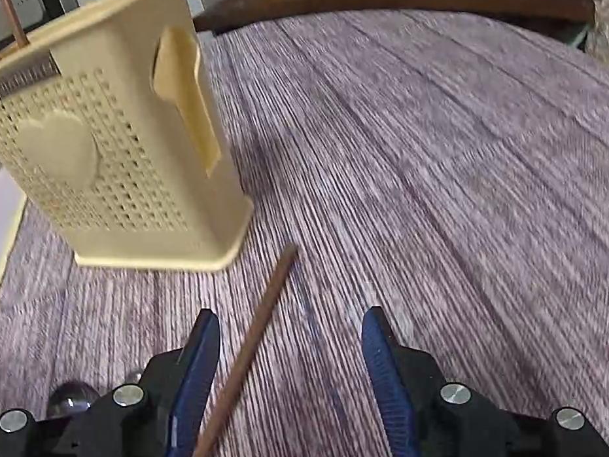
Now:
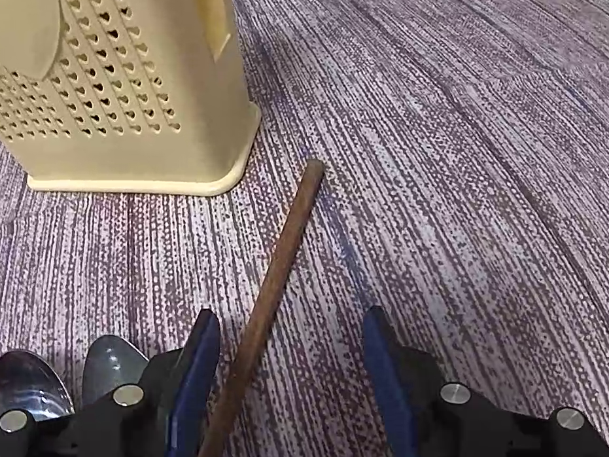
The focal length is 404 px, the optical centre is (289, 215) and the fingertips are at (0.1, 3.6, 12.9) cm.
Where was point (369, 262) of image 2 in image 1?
[324, 318]
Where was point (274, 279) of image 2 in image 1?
[254, 331]
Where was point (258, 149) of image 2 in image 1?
[250, 235]
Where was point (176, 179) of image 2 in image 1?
[188, 260]
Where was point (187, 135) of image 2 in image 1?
[193, 230]
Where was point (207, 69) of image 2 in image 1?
[202, 183]
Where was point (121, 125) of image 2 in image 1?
[145, 222]
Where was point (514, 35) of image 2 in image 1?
[475, 109]
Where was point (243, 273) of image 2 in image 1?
[234, 328]
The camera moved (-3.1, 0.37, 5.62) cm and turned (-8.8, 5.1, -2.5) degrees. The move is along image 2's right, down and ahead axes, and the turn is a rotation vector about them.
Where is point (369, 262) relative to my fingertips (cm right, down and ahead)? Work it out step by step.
Same point in image 1: (324, 318)
Lens distortion: small
Corrected for the turn = (324, 318) rotated by (8.8, -5.1, 2.5) degrees = (284, 254)
Parallax in x = 284 - 369 = -85 px
Pixels from centre = 284 - 289 = -5 px
Depth = (focal length * move right - pixels from centre * move ahead) / parallax = (404 * (-3.1) - (-5) * 5.62) / (-85) = (-1252.4 - (-28.1)) / (-85) = -1224.3 / (-85) = 14.4 cm
Right of the camera = (x - centre x) * depth / focal length = (369 - 289) * 14.4 / 404 = 2.9 cm
Down from the camera = (y - centre y) * depth / focal length = (262 - 215) * 14.4 / 404 = 1.7 cm
Offset = (right, down, depth) - fingertips = (2.9, 1.7, 14.4) - (0.1, 3.6, 12.9) = (2.8, -1.9, 1.5) cm
Between the fingers? no
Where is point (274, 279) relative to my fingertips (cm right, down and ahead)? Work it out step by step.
Same point in image 1: (254, 331)
Lens distortion: small
Corrected for the turn = (254, 331) rotated by (8.8, -5.1, 2.5) degrees = (215, 265)
Parallax in x = 215 - 274 = -59 px
Pixels from centre = 215 - 289 = -74 px
Depth = (focal length * move right - pixels from centre * move ahead) / parallax = (404 * (-3.1) - (-74) * 5.62) / (-59) = (-1252.4 - (-415.88)) / (-59) = -836.52 / (-59) = 14.2 cm
Right of the camera = (x - centre x) * depth / focal length = (274 - 289) * 14.2 / 404 = -0.5 cm
Down from the camera = (y - centre y) * depth / focal length = (279 - 215) * 14.2 / 404 = 2.2 cm
Offset = (right, down, depth) - fingertips = (-0.5, 2.2, 14.2) - (0.1, 3.6, 12.9) = (-0.6, -1.4, 1.3) cm
Between the fingers? maybe
